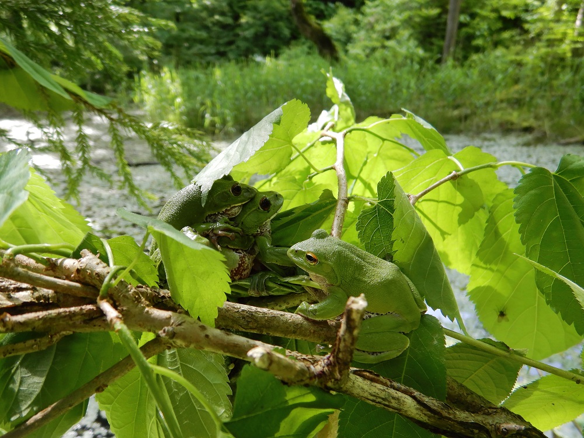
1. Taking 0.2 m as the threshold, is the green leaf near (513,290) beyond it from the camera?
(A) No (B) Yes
(B)
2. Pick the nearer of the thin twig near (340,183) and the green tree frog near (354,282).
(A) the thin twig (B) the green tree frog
(B)
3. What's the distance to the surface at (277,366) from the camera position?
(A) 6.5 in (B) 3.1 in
(A)
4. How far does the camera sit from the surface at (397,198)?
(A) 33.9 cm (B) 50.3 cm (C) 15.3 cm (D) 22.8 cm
(D)
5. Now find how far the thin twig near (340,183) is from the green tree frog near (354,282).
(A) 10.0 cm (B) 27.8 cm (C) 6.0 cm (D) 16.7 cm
(C)
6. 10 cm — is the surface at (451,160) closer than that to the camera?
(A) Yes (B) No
(B)
